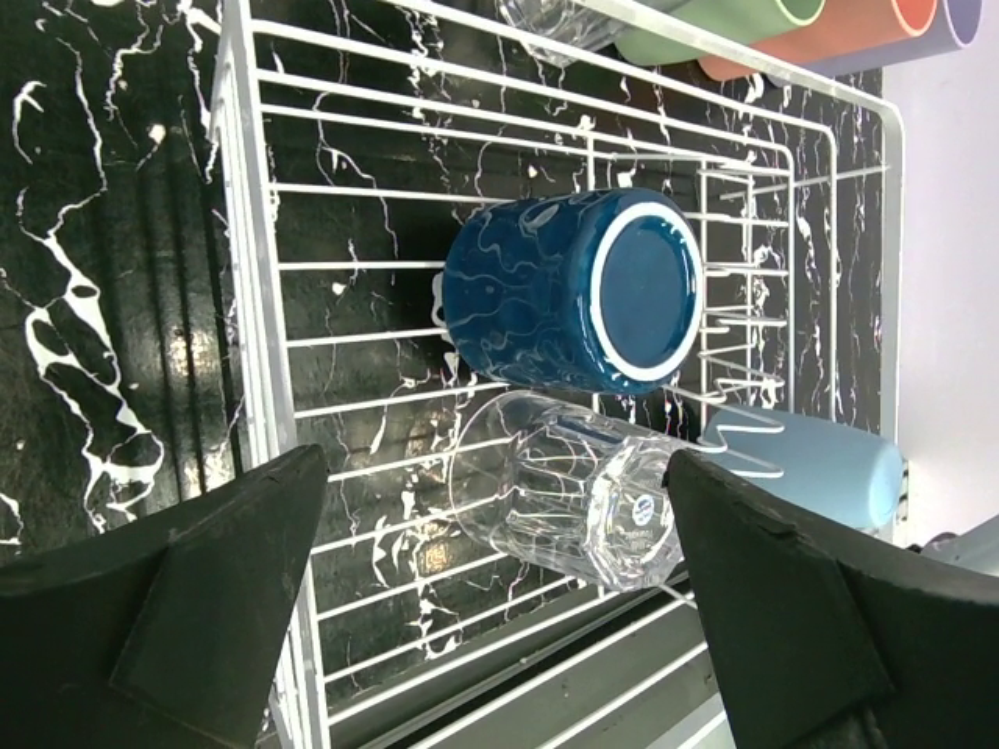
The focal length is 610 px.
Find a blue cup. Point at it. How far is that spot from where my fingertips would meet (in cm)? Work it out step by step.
Where the fingertips would meet: pixel (493, 459), depth ≈ 14.9 cm
Blue cup: pixel (573, 292), depth ≈ 22.1 cm
Forward = object depth - fingertip depth = 22.1 - 14.9 = 7.2 cm
Right of the fingertips ≈ 2.8 cm
Down from the fingertips ≈ -5.1 cm
Distance = √(forward² + right² + down²) = √(7.2² + 2.8² + (-5.1)²) = 9.3 cm
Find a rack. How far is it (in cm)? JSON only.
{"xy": [501, 133], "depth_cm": 32.8}
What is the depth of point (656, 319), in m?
0.25
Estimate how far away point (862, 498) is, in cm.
34.9
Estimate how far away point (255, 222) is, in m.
0.14
